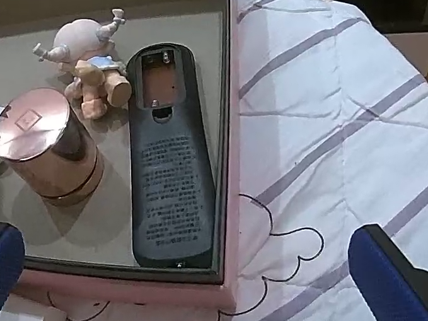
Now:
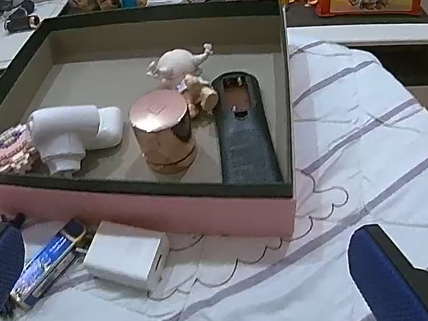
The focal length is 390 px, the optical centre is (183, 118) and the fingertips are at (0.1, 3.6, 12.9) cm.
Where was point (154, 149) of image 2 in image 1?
[34, 177]
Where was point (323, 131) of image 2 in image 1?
[289, 131]
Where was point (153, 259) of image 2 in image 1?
out of view
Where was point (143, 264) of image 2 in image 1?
out of view
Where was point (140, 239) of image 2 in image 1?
[17, 316]
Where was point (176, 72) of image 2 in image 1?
[74, 54]
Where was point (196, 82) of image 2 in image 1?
[95, 70]
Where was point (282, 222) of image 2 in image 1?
[215, 299]
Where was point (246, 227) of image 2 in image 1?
[163, 300]
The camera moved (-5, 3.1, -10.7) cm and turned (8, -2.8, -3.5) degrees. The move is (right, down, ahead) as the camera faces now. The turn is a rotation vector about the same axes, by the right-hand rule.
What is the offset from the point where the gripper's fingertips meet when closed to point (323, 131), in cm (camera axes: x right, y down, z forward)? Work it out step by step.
In image 1: (289, 131)
Lens distortion: small
Corrected for the turn = (289, 131) rotated by (-8, 2.8, 3.5) degrees = (309, 194)
Parallax in y = 194 - 131 = 63 px
Pixels from centre = 194 - 118 = 76 px
Depth = (focal length * move down - pixels from centre * move ahead) / parallax = (390 * 3.1 - 76 * (-10.7)) / 63 = (1209 - (-813.2)) / 63 = 2022.2 / 63 = 32.1 cm
Right of the camera: about 12.1 cm
Down from the camera: about 1.2 cm
From the fingertips = (right, down, depth) - fingertips = (12.1, 1.2, 32.1) - (0.1, 3.6, 12.9) = (12.0, -2.4, 19.2) cm
Is that point where the fingertips would close? no
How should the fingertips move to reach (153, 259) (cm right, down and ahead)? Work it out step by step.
In image 1: out of view, so can't triangulate
Estimated depth: about 24.7 cm
Right of the camera: about -2.0 cm
Down from the camera: about 9.4 cm
From the fingertips = (right, down, depth) - fingertips = (-2.0, 9.4, 24.7) - (0.1, 3.6, 12.9) = (-2.1, 5.8, 11.8) cm
Is that point where the fingertips would close? no
